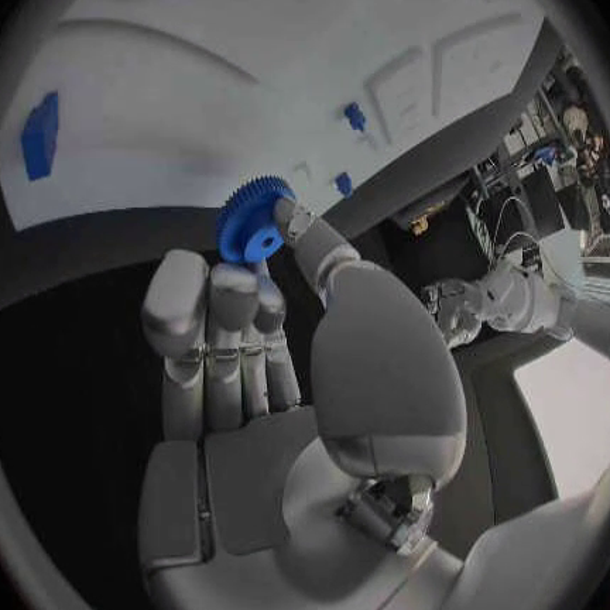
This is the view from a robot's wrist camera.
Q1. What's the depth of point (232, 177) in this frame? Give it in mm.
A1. 147

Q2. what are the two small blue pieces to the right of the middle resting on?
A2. a light grey, tray-like surface

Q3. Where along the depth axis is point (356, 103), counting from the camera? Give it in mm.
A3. 123

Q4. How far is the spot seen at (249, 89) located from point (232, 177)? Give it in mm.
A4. 73

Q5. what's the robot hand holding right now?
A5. a blue gear

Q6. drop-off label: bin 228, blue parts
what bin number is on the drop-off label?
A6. bin 228

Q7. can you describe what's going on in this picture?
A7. a grey robot hand is in the foreground, with its thumb and fingers around something blue and toothed. behind it is a pale surface with a few other blue parts on it. another robotic hand and some cluttered equipment show up on the right.

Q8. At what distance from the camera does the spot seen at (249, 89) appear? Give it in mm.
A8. 82

